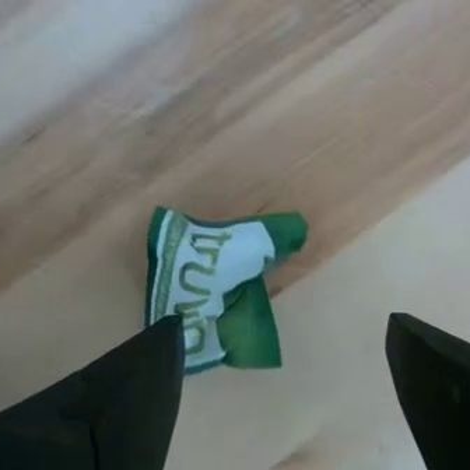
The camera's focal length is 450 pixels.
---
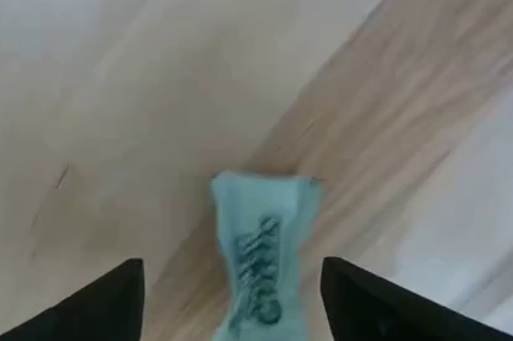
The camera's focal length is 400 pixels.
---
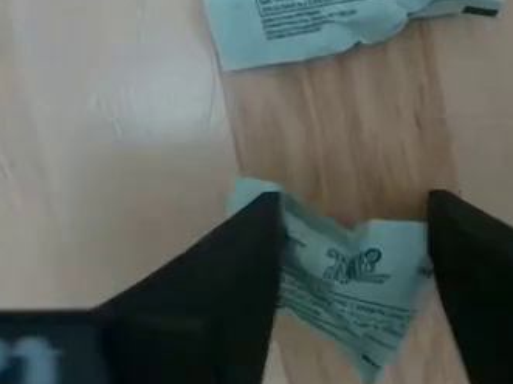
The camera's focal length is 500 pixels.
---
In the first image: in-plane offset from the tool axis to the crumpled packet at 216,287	19 millimetres left and 4 millimetres up
